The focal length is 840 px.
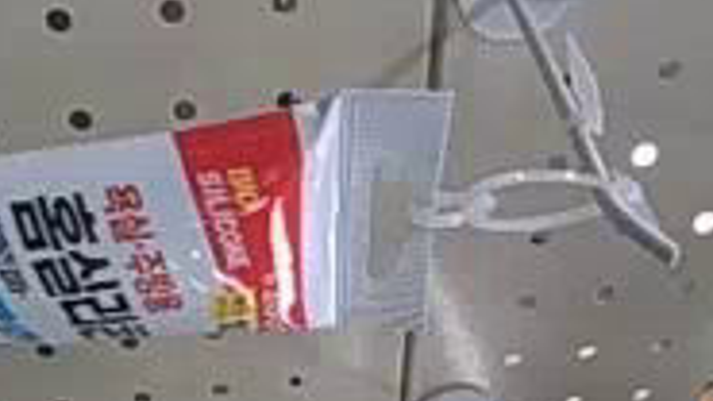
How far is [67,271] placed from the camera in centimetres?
13.2

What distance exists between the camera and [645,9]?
0.241 m

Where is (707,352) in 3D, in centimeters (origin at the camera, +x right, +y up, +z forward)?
(13.5, -6.0, 33.4)

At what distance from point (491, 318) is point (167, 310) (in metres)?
0.182

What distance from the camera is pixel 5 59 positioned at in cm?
21.4

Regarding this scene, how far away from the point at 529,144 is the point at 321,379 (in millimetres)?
115

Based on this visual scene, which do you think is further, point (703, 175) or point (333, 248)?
point (703, 175)

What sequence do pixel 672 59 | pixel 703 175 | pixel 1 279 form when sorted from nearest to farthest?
pixel 1 279 → pixel 672 59 → pixel 703 175

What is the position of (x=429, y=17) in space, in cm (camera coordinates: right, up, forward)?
(1.8, 4.8, 23.0)

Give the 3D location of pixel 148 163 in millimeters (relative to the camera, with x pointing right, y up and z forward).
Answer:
(-34, 6, 133)

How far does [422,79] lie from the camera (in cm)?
24.1

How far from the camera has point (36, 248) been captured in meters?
0.130

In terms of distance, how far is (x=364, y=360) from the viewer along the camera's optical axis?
0.305 metres

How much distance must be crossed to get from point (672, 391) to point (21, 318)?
0.285 metres

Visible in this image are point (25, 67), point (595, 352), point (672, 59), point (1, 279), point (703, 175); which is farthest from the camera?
point (595, 352)

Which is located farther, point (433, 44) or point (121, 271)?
point (433, 44)

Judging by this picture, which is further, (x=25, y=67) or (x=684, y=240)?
(x=684, y=240)

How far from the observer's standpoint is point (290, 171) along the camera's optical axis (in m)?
0.135

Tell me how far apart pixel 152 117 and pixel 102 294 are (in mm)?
105

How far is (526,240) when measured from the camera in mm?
284

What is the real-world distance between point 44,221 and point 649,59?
0.184 metres

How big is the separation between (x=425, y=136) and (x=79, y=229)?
59 millimetres

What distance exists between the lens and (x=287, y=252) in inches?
5.50
